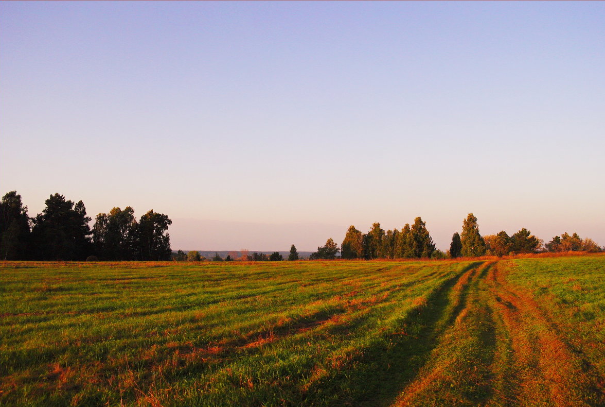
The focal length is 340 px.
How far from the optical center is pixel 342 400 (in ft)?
20.0

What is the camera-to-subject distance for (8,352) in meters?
8.39

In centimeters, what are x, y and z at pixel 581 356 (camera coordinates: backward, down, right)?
(-775, 354, 645)

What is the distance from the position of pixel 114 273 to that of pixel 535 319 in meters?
30.9

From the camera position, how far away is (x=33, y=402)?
6.02 m

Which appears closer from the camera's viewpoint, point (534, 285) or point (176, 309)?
point (176, 309)

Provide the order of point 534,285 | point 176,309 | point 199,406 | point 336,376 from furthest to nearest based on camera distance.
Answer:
point 534,285
point 176,309
point 336,376
point 199,406

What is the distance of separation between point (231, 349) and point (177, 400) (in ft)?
9.63

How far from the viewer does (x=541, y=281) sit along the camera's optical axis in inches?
842

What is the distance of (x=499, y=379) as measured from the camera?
665 centimetres

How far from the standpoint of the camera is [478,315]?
41.9 feet

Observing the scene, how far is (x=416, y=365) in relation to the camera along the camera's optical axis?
7.60m

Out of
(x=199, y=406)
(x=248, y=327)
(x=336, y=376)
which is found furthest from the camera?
(x=248, y=327)

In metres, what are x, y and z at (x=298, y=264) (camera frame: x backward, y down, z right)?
(-58.45, 10.69, -0.66)

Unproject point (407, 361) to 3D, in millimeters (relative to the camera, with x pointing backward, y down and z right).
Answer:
(-7865, 3724, 2457)

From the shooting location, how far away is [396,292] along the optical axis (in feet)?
64.3

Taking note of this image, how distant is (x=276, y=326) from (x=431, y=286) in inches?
553

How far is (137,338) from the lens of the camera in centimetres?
982

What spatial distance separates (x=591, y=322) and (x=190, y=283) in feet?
73.7

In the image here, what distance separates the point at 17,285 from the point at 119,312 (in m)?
12.1

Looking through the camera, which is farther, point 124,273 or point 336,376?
point 124,273

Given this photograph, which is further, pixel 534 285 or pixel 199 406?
pixel 534 285

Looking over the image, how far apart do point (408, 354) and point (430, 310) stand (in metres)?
6.30
